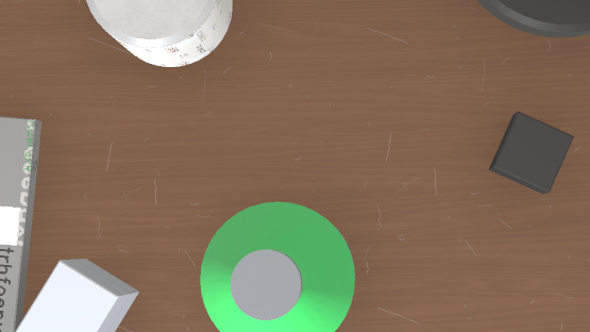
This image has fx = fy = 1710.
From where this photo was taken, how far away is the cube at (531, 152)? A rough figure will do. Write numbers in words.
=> ninety-nine centimetres
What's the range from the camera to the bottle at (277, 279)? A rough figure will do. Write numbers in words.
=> seventy-three centimetres
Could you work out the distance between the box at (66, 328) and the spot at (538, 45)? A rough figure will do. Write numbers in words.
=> thirty-three centimetres
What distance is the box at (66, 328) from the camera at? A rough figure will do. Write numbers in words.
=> ninety-four centimetres
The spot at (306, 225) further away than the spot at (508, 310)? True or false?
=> false
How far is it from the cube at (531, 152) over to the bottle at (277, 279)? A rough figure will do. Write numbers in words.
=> thirty-one centimetres
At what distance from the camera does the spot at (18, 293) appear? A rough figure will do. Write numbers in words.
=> one hundred one centimetres
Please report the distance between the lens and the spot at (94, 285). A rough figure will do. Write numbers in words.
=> ninety-four centimetres
